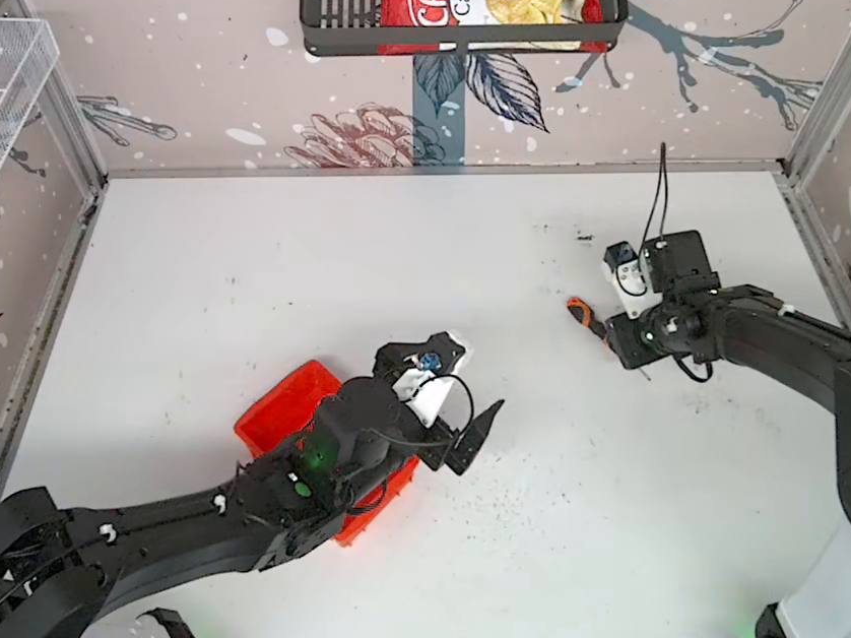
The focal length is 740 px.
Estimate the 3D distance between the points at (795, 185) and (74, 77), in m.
1.194
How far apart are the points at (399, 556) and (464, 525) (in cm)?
8.3
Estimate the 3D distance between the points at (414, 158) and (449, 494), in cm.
58.4
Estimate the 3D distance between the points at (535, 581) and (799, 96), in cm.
84.9
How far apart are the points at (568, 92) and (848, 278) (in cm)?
51.9
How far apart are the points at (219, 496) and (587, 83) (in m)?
0.851
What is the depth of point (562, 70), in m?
1.143
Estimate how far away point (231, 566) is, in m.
0.569
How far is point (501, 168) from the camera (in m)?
1.269
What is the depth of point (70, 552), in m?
0.462
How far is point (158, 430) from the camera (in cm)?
96.8
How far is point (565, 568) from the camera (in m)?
0.841
